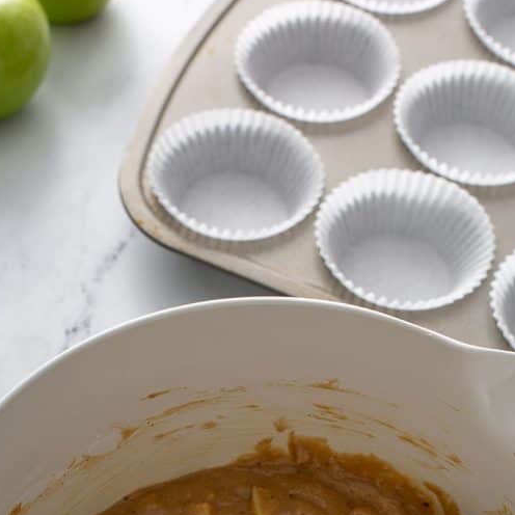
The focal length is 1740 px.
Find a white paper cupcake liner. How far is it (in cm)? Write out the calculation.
Position in the image: (405, 238)
Edge pixels: (316, 220), (492, 255)
Apparent size = √((492 - 316)² + (255 - 220)²) = 179 px
True size ≈ 7.0 cm
Depth = focal length · true size / apparent size = 1740 · 7.0 / 179 = 68.0 cm
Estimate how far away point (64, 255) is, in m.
0.678
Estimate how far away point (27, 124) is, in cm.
70.7
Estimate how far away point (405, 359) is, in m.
0.521
